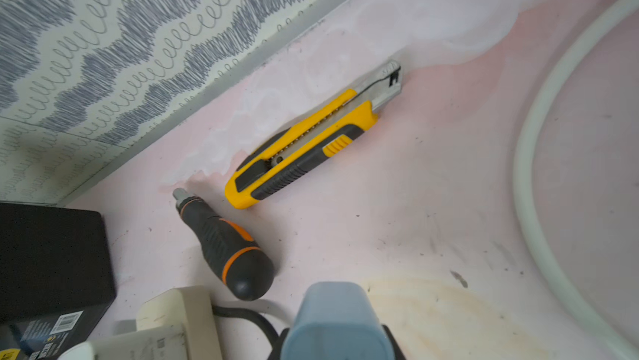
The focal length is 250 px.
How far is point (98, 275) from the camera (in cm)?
32.3
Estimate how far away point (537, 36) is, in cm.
12.2
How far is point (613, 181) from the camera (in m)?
0.103
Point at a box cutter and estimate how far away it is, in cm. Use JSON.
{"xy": [313, 140], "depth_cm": 16.4}
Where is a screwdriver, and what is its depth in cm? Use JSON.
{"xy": [236, 259], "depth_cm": 16.9}
